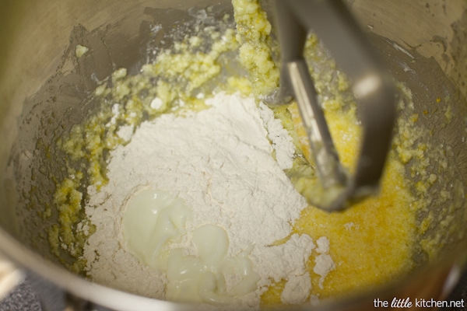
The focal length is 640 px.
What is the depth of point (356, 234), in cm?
32.3
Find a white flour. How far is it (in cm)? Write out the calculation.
Location: (212, 193)
Edges: (91, 196), (303, 200)
Apparent size = √((303 − 91)² + (200 − 196)²) = 212 px
True size ≈ 11.0 cm
Distance from the camera = focal length × true size / apparent size = 640 × 11.0 / 212 = 33.2 cm
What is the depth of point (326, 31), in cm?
21.7
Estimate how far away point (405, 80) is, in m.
0.338
